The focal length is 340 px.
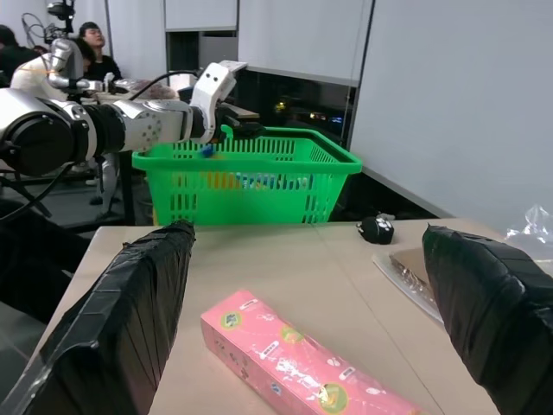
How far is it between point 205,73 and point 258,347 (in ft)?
1.28

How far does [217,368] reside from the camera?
1.134 feet

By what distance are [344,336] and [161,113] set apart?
0.36 metres

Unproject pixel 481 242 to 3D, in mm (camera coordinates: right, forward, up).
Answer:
(50, 80, -9)

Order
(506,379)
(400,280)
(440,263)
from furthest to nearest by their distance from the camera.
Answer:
1. (400,280)
2. (440,263)
3. (506,379)

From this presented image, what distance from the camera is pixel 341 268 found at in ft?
1.72

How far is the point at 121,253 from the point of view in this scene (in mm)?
77

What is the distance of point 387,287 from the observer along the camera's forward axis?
0.49 meters

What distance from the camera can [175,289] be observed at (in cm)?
8.6

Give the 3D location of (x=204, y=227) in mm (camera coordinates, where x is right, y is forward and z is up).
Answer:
(-121, 615, -38)

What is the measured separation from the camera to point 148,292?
0.226 ft

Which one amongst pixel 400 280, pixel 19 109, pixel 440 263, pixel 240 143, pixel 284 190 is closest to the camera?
pixel 440 263

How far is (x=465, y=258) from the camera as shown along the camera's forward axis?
0.264ft

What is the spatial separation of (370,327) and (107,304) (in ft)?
1.32

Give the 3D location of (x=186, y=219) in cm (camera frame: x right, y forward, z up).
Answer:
(-15.6, 62.0, -2.3)

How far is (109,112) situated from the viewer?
1.266 feet

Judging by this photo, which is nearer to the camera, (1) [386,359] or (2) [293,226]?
(1) [386,359]

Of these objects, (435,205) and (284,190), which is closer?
(284,190)

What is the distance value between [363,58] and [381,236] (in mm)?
923

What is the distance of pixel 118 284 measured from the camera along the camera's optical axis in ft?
0.21

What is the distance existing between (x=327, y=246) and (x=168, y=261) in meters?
0.52

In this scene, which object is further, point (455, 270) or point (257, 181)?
point (257, 181)

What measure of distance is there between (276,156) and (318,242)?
1.051 ft
